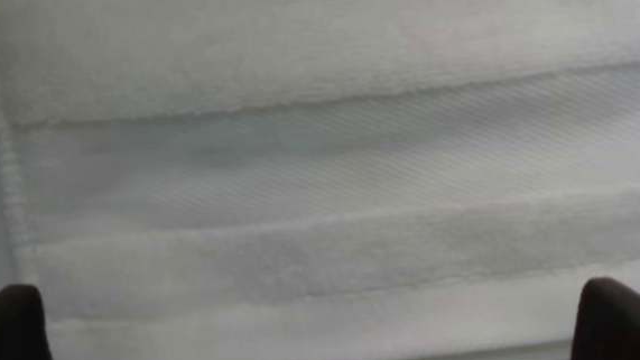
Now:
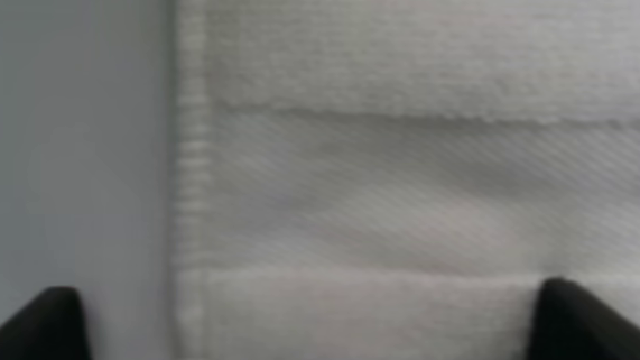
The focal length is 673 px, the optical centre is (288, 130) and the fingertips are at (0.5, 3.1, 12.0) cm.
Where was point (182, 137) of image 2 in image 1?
out of view
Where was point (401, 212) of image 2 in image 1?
[165, 186]
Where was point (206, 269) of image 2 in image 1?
[35, 245]
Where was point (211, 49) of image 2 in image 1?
[1, 89]
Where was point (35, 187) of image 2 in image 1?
out of view
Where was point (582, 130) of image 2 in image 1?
[264, 112]
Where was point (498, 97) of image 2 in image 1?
[197, 97]
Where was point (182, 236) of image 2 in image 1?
[11, 222]
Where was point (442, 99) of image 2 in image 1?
[160, 103]
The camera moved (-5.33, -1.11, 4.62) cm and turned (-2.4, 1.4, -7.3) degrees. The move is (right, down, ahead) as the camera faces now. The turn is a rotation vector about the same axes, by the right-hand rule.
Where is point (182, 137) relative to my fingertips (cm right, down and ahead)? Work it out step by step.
Match in image 1: out of view, so can't triangulate
Depth by eye ≈ 10.8 cm
Right of the camera = (x - centre x) × depth / focal length = (182 - 288) × 10.8 / 673 = -1.7 cm
Down from the camera = (y - centre y) × depth / focal length = (137 - 130) × 10.8 / 673 = 0.1 cm
From the fingertips = (right, down, depth) - fingertips = (-1.7, 0.1, 10.8) - (0.5, 3.1, 12.0) = (-2.2, -3.0, -1.2) cm
Between the fingers? no
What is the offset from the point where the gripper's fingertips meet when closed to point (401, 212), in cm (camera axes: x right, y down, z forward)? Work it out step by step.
Match in image 1: (165, 186)
Lens distortion: small
Corrected for the turn = (165, 186) rotated by (2.4, -1.4, 7.3) degrees = (144, 141)
Disparity in x = 144 - 401 = -257 px
Pixels from centre = 144 - 288 = -144 px
Depth = (focal length × move right - pixels from centre × move ahead) / disparity = (673 × (-5.33) - (-144) × 4.62) / (-257) = (-3587.09 - (-665.28)) / (-257) = -2921.81 / (-257) = 11.4 cm
Right of the camera = (x - centre x) × depth / focal length = (401 - 288) × 11.4 / 673 = 1.9 cm
Down from the camera = (y - centre y) × depth / focal length = (212 - 130) × 11.4 / 673 = 1.4 cm
From the fingertips = (right, down, depth) - fingertips = (1.9, 1.4, 11.4) - (0.5, 3.1, 12.0) = (1.4, -1.7, -0.6) cm
Between the fingers? maybe
